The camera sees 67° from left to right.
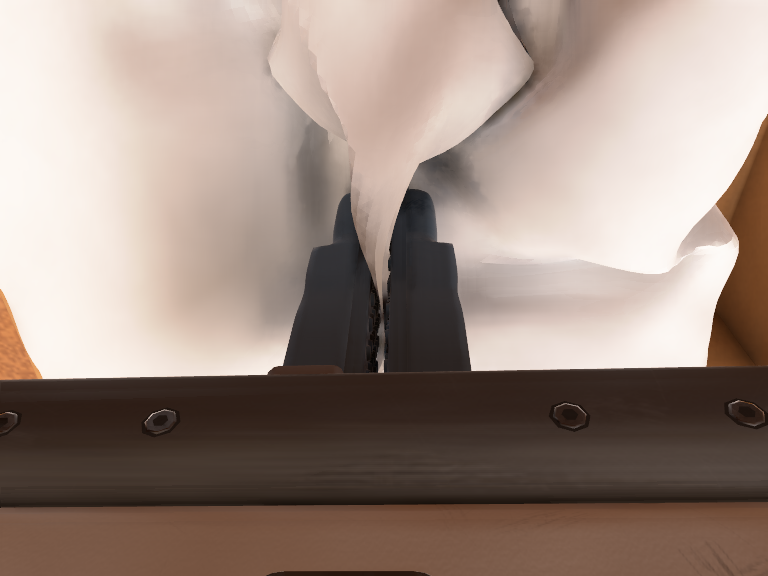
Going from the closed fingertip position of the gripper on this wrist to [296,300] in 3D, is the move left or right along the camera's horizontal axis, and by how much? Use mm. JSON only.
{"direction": "left", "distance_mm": 24}

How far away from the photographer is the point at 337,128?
0.119m

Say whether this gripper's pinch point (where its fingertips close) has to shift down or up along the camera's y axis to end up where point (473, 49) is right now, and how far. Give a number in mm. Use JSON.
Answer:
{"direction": "up", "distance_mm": 31}

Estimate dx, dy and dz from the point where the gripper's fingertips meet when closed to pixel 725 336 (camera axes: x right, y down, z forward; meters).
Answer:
(0.314, 0.063, 0.376)

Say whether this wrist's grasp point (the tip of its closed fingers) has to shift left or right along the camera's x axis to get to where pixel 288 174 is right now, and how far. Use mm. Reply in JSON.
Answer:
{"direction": "left", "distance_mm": 23}

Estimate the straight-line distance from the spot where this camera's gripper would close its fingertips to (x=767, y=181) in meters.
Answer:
0.470

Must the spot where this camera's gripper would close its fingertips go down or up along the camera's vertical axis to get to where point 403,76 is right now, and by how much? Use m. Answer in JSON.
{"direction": "up", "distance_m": 0.024}

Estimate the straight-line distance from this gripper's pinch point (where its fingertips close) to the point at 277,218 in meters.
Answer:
0.035

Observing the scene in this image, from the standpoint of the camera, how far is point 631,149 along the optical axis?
115 millimetres

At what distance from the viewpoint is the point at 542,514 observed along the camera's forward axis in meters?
0.060

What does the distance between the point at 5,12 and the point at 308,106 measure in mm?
53

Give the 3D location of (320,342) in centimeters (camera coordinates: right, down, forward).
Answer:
(-1.1, 1.0, 10.4)

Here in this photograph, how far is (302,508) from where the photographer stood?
63 mm

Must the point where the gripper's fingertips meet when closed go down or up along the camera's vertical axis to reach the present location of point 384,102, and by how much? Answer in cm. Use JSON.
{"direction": "up", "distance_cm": 1.8}

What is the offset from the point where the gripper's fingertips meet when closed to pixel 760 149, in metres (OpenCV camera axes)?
(0.325, -0.102, 0.343)

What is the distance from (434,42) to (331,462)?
88 millimetres

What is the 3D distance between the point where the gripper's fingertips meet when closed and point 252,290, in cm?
4.3

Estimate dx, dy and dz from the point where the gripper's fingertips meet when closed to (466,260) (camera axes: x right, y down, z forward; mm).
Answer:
(23, 10, 5)

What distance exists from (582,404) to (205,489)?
0.046 metres

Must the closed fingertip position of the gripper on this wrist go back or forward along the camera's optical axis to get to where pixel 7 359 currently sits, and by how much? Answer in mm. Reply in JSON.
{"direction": "forward", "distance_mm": 526}
